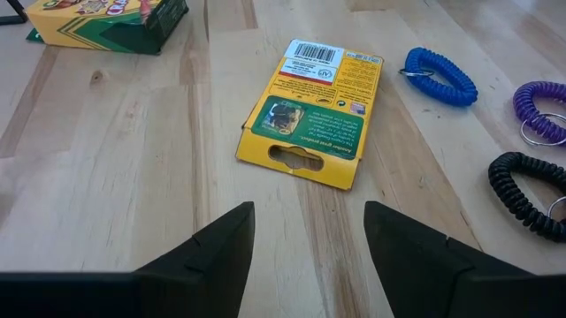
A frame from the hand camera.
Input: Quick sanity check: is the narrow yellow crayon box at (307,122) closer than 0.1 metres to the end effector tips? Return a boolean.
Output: true
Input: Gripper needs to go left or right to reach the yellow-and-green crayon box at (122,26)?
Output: Pretty sure it's left.
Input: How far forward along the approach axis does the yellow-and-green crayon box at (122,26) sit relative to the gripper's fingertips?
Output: About 0.131 metres.
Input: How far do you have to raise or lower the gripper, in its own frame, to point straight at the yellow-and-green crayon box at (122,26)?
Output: Roughly 0.078 metres up.
